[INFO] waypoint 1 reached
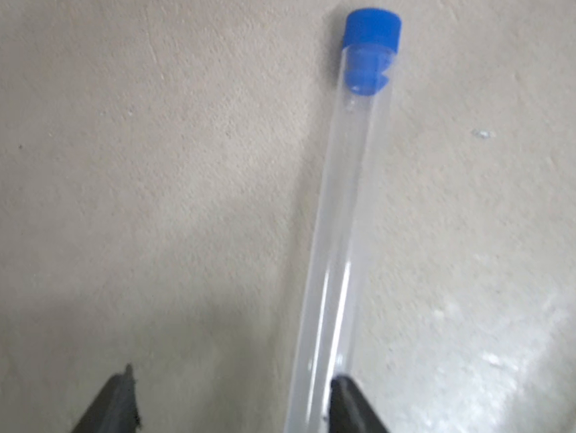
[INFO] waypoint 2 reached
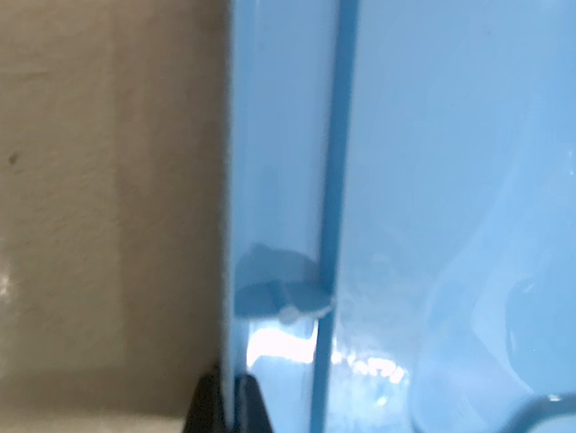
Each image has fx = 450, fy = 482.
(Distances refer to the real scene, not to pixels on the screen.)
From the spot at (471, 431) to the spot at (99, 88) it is 112 mm.
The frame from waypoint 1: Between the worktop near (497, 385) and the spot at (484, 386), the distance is 4 mm.
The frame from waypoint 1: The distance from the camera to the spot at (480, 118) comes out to 137 mm.
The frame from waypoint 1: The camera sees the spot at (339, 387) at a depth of 95 mm.
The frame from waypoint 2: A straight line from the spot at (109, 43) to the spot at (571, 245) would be 106 mm long.
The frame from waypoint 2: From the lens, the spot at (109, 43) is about 68 mm away.
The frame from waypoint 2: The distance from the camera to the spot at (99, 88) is 71 mm.
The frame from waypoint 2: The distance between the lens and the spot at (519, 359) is 118 mm.
